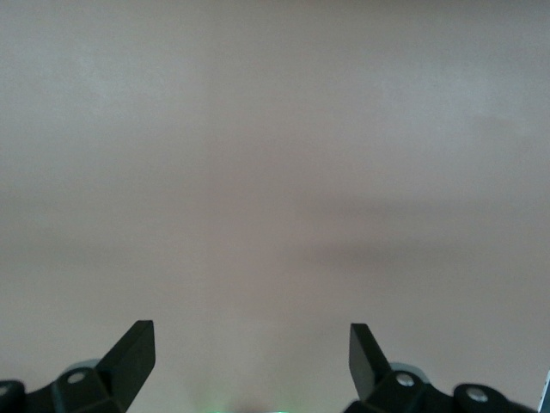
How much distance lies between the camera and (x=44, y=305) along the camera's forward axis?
0.60 m

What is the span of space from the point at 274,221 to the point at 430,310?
37.1 centimetres

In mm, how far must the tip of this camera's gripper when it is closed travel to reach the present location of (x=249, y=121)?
446

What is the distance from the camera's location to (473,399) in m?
0.09

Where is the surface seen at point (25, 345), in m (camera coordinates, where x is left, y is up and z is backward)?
(0.473, -0.258, -0.619)

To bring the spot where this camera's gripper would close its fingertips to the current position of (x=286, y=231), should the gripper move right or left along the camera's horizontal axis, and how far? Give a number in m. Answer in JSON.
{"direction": "right", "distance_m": 0.028}

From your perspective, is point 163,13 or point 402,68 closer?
point 163,13

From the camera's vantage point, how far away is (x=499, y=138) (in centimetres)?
59.8

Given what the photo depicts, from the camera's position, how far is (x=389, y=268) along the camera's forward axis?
641 millimetres

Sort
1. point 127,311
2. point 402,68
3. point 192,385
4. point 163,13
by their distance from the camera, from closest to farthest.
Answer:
1. point 163,13
2. point 402,68
3. point 127,311
4. point 192,385

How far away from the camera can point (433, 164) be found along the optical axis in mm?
601

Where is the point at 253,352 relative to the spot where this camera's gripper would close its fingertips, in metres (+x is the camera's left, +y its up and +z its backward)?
(0.037, -0.228, -0.497)

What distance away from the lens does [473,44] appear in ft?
1.83

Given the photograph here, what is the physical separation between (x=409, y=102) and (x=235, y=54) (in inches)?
12.02

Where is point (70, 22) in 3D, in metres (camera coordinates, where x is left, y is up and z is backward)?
(0.317, 0.283, -0.505)

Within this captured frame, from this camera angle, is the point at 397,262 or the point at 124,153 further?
the point at 397,262

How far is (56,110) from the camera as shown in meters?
0.53

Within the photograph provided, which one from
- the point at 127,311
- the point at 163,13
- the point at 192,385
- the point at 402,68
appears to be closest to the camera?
the point at 163,13

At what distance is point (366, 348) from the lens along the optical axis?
0.12 meters

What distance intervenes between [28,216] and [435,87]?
2.409 ft

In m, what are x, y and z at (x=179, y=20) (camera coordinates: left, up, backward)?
(0.153, 0.293, -0.515)

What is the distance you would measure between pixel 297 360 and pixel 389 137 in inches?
18.52

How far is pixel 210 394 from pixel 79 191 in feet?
1.54

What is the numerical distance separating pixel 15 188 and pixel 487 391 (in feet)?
2.25

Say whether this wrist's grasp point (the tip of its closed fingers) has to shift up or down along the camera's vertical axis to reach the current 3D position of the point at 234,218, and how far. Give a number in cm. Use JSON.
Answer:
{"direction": "up", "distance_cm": 4.1}

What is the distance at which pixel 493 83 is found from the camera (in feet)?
1.88
